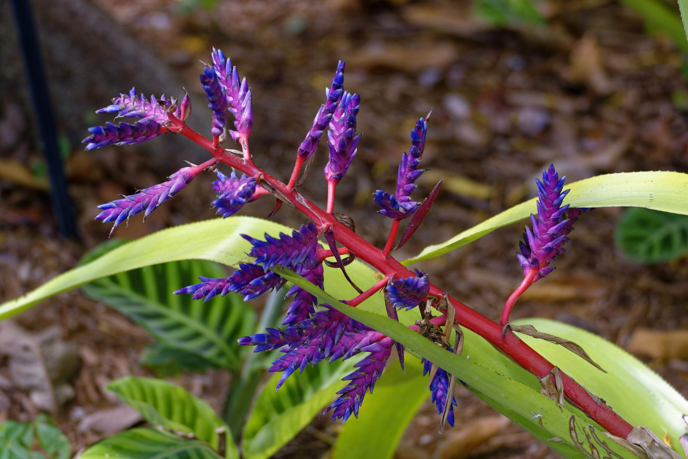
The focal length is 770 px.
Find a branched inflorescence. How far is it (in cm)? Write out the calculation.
Pixel: (307, 251)
Edge pixels: (100, 111), (620, 429)
Size in pixels = sqrt((620 - 100)**2 + (429 - 111)**2) = 610 px
True size ~ 43.0 cm
Distance = focal length * true size / size in pixels = 770 * 43.0 / 610 = 54.3 cm
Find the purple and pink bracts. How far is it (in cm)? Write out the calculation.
Pixel: (405, 178)
Edge pixels: (391, 217), (425, 120)
Size in pixels = sqrt((425 - 391)**2 + (217 - 120)**2) = 103 px
True size ~ 7.2 cm
Distance = focal length * true size / size in pixels = 770 * 7.2 / 103 = 53.8 cm
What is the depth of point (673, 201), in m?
0.61
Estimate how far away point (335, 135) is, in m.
0.56
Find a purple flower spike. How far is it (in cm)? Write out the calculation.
Pixel: (548, 225)
Edge pixels: (534, 281), (553, 166)
Size in pixels = sqrt((553 - 534)**2 + (281 - 166)**2) = 117 px
True size ~ 8.7 cm
Distance = focal length * true size / size in pixels = 770 * 8.7 / 117 = 57.3 cm
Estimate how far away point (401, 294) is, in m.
0.52
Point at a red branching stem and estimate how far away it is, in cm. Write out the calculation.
Pixel: (400, 271)
Edge pixels: (173, 116), (631, 429)
Size in pixels = sqrt((631 - 173)**2 + (429 - 116)**2) = 555 px
True size ~ 41.2 cm
Distance = focal length * true size / size in pixels = 770 * 41.2 / 555 = 57.2 cm
